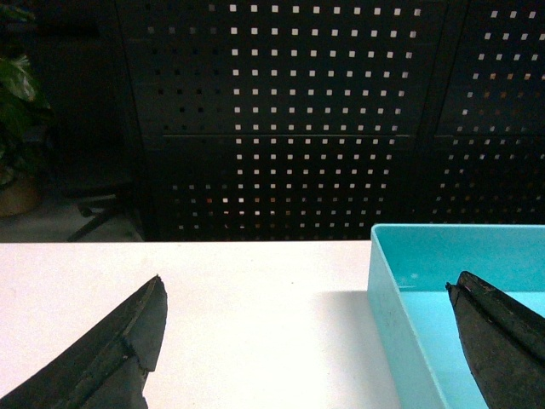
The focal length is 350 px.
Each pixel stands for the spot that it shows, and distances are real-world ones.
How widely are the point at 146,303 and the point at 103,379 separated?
0.019 m

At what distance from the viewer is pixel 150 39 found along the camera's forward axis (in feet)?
2.059

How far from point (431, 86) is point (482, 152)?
218 millimetres

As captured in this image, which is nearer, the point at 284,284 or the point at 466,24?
the point at 284,284

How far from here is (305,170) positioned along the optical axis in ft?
2.576

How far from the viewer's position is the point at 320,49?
0.650 metres

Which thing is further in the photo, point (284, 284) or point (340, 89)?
point (340, 89)

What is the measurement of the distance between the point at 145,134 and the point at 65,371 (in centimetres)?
72.5

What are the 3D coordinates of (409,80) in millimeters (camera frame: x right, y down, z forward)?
(257, -267, 691)

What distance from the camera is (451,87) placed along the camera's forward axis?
2.311 feet

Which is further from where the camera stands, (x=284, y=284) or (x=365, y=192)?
(x=365, y=192)

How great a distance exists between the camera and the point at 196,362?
36.4cm

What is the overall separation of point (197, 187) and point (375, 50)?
46.8cm

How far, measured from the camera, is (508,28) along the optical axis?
65.4cm

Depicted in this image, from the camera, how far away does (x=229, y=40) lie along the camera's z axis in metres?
0.633

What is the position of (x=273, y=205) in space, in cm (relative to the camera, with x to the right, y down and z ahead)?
(-1.7, -1.7, 82.6)

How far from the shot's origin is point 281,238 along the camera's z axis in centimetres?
85.6
